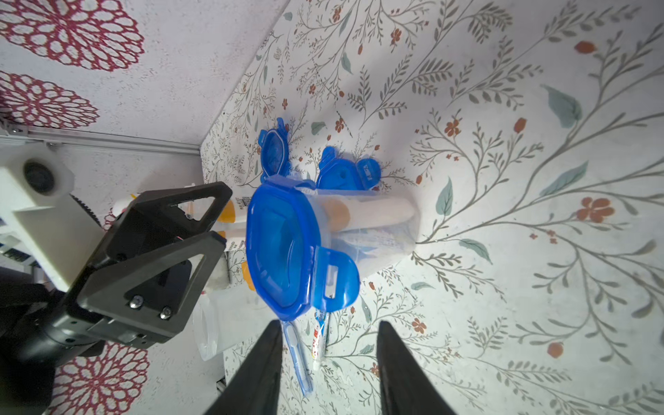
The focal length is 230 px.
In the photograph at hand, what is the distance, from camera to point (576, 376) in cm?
16.0

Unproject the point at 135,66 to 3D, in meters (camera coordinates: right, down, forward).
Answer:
(-0.412, -0.270, 0.491)

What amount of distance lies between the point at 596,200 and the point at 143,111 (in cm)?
85.1

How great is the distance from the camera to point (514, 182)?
17.8 cm

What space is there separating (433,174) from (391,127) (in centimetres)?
6.9

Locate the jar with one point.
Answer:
(402,233)

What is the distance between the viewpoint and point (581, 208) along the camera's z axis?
0.503 feet

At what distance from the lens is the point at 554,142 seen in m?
0.161

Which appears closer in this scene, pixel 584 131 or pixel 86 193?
pixel 584 131

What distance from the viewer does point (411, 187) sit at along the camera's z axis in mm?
240

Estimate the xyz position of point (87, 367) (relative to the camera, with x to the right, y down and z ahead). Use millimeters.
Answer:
(-608, 385, 582)

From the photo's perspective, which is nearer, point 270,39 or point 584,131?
point 584,131

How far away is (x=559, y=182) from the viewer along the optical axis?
0.160 meters

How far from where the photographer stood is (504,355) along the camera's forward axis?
7.46 inches

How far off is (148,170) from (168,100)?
0.894 feet

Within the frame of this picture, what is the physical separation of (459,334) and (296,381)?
322 mm

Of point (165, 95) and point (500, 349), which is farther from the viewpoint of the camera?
point (165, 95)

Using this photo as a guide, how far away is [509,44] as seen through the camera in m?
0.177
